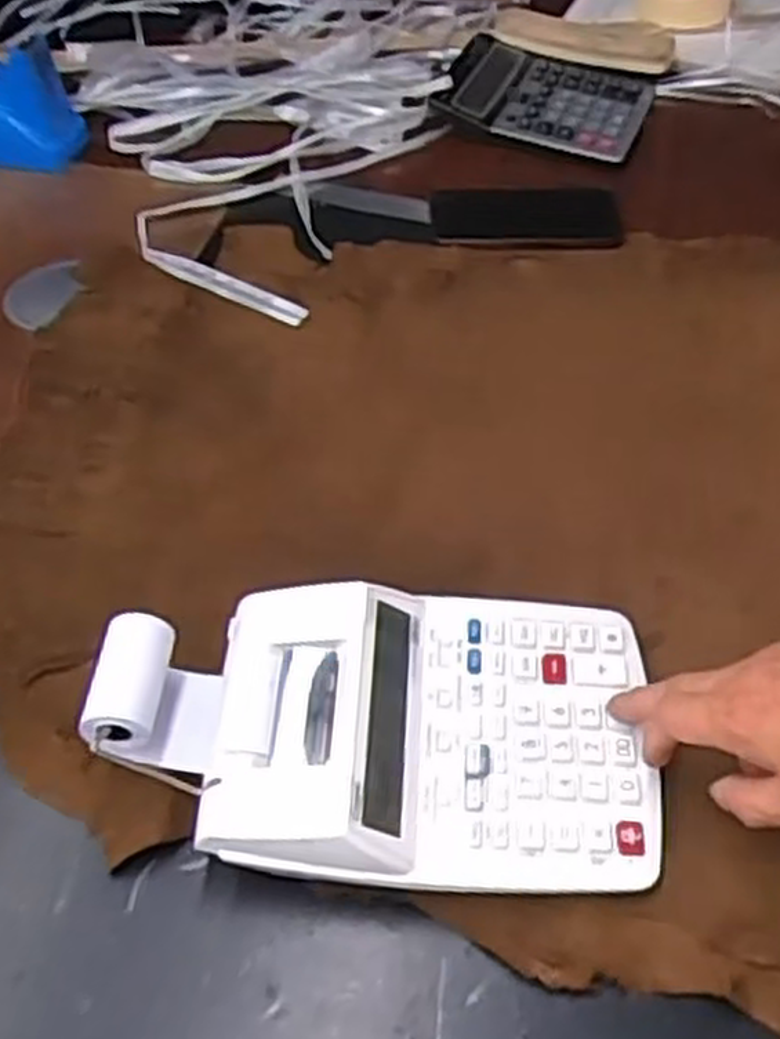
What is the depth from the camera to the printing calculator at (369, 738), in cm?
53.9
